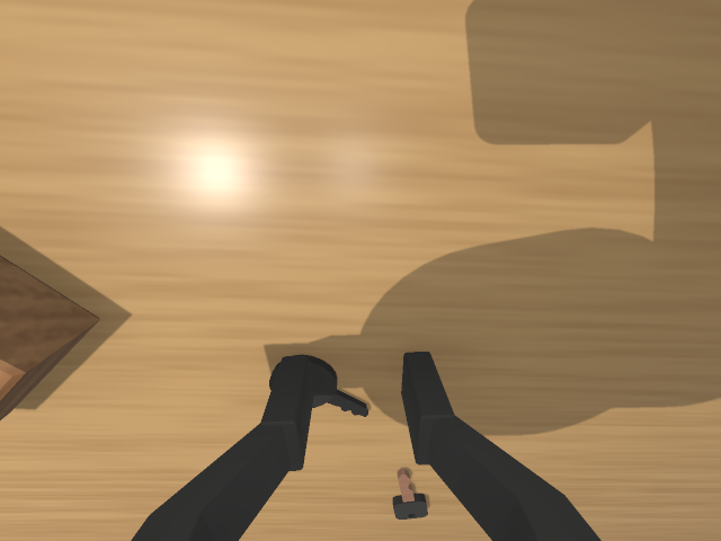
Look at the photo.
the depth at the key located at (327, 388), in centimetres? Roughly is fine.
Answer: It's roughly 10cm from the lens.
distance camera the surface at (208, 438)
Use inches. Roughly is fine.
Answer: I'd say 5in.
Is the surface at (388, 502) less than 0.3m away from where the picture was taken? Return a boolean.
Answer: True
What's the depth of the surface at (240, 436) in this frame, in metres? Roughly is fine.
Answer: 0.12m, roughly.
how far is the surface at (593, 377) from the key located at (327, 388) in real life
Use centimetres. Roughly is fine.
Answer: roughly 11cm
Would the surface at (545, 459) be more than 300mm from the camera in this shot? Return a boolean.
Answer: False
